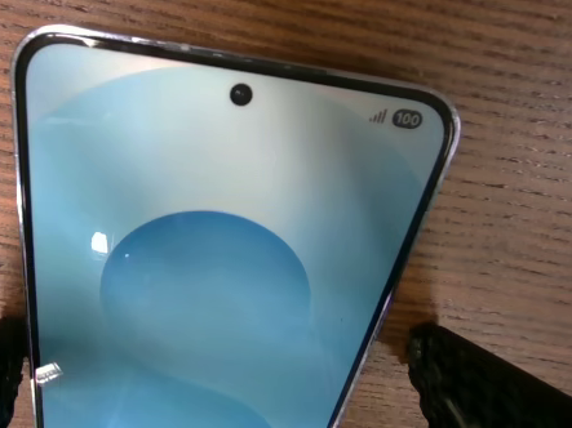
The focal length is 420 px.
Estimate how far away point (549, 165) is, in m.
0.077
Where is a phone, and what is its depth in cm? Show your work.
Pixel: (230, 174)
Endpoints: (21, 226), (418, 226)
Apparent span = 418 - 21 = 397 px
Actual span ≈ 7.6 cm
Distance from the camera = focal length · actual span / apparent span = 420 · 7.6 / 397 = 8.0 cm
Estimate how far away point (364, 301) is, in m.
0.087
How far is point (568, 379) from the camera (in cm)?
10.1
